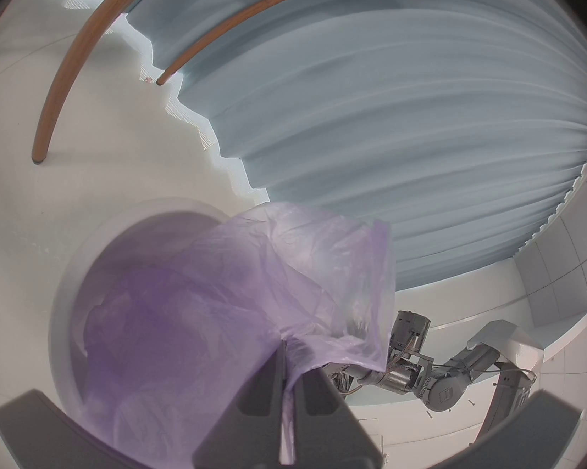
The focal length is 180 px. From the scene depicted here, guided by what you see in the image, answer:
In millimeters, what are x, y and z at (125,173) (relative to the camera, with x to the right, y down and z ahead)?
(-326, -128, 269)

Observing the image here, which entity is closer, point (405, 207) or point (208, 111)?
point (208, 111)

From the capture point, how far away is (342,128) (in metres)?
0.592

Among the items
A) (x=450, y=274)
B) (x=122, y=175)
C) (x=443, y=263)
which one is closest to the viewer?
(x=122, y=175)

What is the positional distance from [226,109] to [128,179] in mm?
413

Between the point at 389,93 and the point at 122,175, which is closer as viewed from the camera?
the point at 122,175

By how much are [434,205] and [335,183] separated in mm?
651

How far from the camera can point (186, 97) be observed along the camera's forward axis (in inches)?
16.87

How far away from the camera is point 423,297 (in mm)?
2106

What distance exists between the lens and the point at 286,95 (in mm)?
488

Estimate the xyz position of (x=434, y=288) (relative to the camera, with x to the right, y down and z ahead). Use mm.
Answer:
(1935, 700, 2091)

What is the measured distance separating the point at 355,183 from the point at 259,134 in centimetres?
44.1

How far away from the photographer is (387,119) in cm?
54.9

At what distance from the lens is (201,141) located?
528 millimetres

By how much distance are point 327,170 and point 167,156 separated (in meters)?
0.606

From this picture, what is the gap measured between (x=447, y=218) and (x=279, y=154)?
3.702ft

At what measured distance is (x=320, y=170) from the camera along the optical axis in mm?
779

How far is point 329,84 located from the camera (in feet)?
1.488

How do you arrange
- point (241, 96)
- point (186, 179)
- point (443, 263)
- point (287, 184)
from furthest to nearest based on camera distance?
1. point (443, 263)
2. point (287, 184)
3. point (241, 96)
4. point (186, 179)

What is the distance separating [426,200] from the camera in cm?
86.6

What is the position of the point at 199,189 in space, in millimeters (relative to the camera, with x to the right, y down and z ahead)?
(-265, -132, 479)

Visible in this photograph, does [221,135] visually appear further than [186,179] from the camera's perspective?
Yes

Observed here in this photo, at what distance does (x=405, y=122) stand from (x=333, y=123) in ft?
0.843
